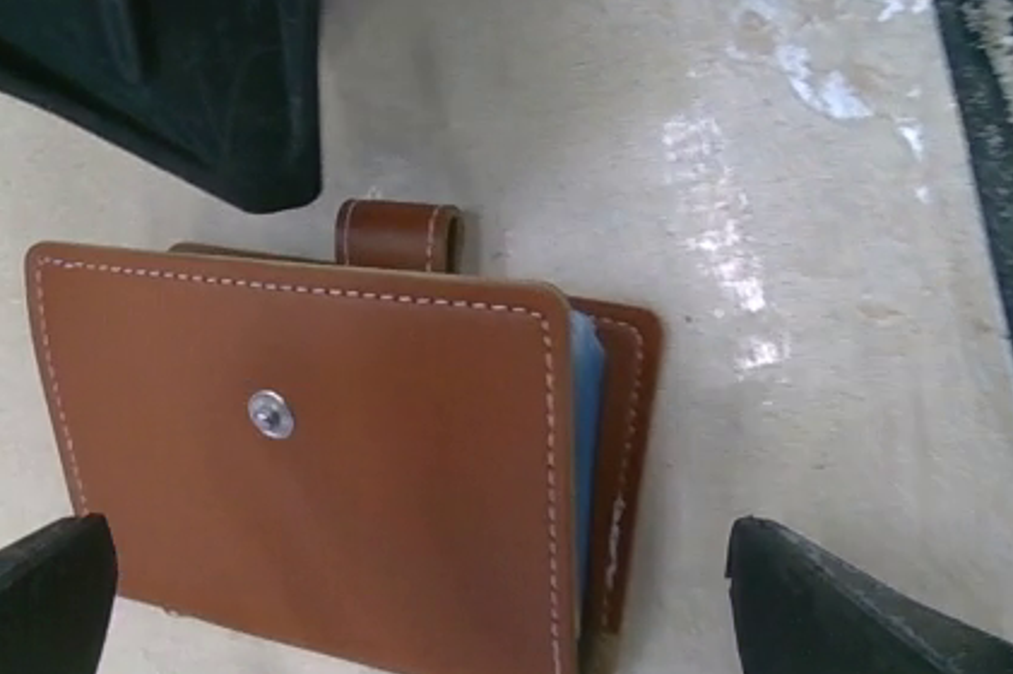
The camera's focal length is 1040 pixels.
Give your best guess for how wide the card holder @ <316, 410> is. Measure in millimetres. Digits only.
109
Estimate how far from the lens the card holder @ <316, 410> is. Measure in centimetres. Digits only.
17
